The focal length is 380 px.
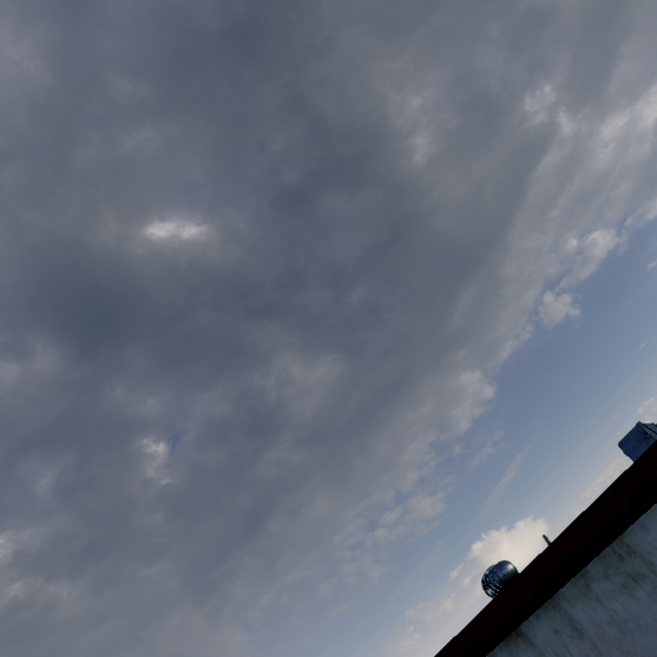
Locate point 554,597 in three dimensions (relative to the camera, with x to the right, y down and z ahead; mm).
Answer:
(1952, 2329, 3095)

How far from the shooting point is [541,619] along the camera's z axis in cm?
313

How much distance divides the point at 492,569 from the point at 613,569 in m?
3.26

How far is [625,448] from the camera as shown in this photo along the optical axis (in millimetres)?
4905

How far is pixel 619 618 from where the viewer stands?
2.76 meters

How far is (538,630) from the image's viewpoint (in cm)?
313

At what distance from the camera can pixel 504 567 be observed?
550cm

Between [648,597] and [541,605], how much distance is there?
0.80 metres

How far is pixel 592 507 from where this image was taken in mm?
2963

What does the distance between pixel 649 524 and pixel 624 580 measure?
1.61 ft

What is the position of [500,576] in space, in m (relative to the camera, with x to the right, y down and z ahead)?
(2.59, 3.75, 5.43)

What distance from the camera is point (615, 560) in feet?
9.36

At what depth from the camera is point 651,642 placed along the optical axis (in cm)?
261

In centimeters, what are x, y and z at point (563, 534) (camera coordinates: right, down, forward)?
(200, 177, 307)

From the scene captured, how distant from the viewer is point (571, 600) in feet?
9.86
